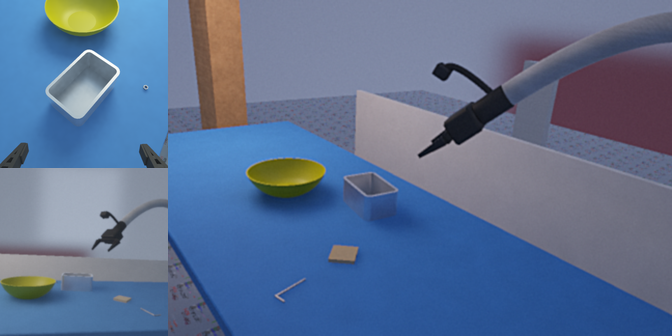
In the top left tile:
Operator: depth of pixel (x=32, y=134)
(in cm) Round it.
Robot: I'd estimate 30 centimeters.
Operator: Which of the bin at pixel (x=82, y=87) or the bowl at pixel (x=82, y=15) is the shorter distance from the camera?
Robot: The bin.
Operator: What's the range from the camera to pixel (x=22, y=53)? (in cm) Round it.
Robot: 39 centimeters or so.
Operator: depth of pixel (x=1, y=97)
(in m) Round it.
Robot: Roughly 0.34 meters from the viewpoint.
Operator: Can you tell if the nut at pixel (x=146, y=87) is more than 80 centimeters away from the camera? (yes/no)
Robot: No.
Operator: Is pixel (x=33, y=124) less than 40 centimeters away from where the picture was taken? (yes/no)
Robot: Yes.
